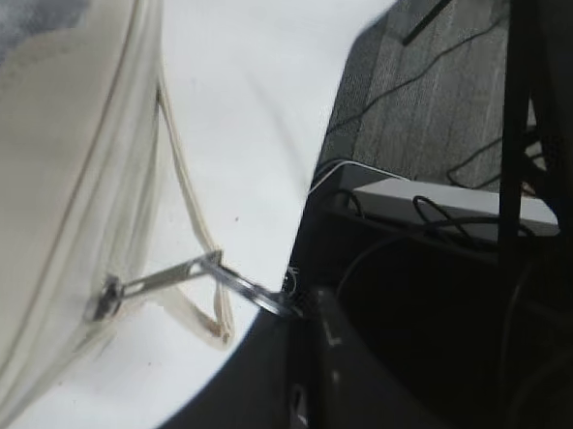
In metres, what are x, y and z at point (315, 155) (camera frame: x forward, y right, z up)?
(0.288, 0.017, 0.036)

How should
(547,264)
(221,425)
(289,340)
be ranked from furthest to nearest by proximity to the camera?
(547,264)
(289,340)
(221,425)

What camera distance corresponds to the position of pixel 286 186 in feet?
0.925

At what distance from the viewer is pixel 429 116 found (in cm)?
116.2

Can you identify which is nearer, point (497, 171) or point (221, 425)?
point (221, 425)

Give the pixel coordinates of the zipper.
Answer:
[124,117]

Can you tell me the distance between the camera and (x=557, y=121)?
0.322 metres

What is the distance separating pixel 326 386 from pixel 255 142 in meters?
0.216

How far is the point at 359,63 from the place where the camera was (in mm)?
1126

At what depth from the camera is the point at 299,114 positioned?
288mm

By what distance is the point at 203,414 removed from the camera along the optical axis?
0.070m

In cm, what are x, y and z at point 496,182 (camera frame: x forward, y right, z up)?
(118.8, 52.1, 8.1)

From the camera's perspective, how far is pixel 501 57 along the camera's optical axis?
1211 millimetres

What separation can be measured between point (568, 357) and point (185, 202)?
26.1 centimetres

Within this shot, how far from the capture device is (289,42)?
290 mm

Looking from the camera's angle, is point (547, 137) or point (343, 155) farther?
point (343, 155)

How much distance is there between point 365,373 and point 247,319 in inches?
7.76

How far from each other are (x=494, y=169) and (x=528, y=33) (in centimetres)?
94.0
